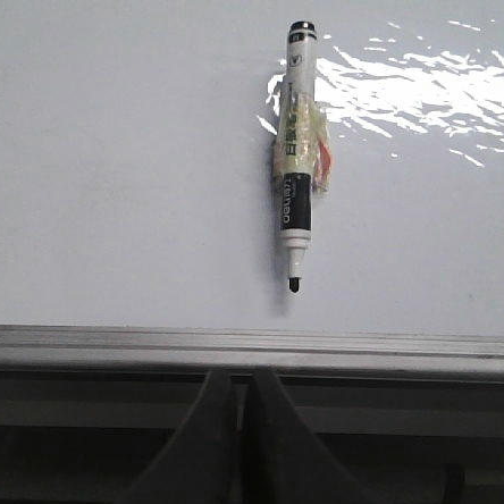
Does the black marker near column 297, row 147 lie on the left-hand or right-hand side of the gripper? Reply in plain English. Answer: To line up with the black marker near column 297, row 147, the gripper must shift right.
Gripper needs to face the whiteboard near column 48, row 170. What's the shift across and up/down? Measure in centimetres. Reply in plain English. Answer: The end effector points straight at the whiteboard near column 48, row 170 after shifting 9.9 cm to the left and 0.7 cm up.
How far away along the pointing direction is the whiteboard near column 48, row 170 from the gripper fingertips? Measure in centimetres. Reply in plain English. Answer: The approach-axis offset between the TCP and the whiteboard near column 48, row 170 is 19.6 cm.
Does the robot need to move its hand up or down, as its camera sees things, to point at the black marker near column 297, row 147? Reply in plain English. Answer: To point straight at the black marker near column 297, row 147, the robot's hand shifts in its camera picture up.
